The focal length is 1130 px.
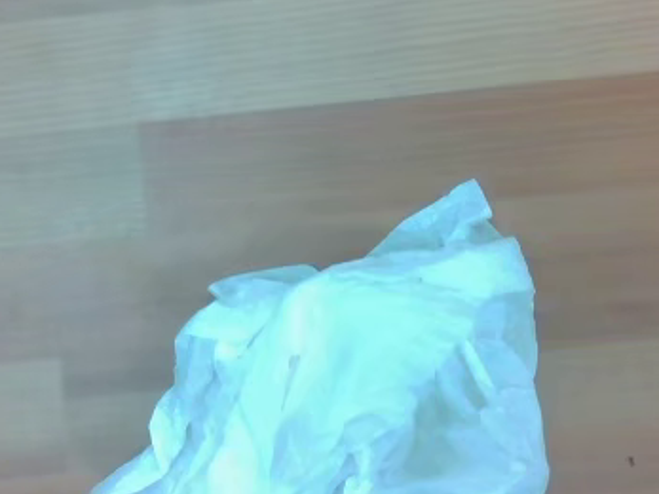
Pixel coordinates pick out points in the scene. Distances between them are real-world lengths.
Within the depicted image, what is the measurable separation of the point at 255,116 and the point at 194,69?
0.088 feet

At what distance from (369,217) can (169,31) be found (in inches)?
3.74

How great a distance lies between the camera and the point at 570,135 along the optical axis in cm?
39.8

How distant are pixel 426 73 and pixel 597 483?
6.00 inches

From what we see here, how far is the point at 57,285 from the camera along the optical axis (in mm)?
391

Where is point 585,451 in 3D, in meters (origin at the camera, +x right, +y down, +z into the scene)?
(0.087, 0.070, 0.403)

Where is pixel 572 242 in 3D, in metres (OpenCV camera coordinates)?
(0.084, -0.002, 0.400)

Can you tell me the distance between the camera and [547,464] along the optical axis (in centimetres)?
40.2

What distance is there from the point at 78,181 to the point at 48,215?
1.6cm

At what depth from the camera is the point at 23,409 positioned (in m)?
0.392

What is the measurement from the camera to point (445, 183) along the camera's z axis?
0.397 m

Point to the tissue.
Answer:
[357, 428]

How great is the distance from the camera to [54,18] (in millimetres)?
388

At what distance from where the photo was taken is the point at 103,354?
393mm

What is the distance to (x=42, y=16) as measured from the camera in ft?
1.272
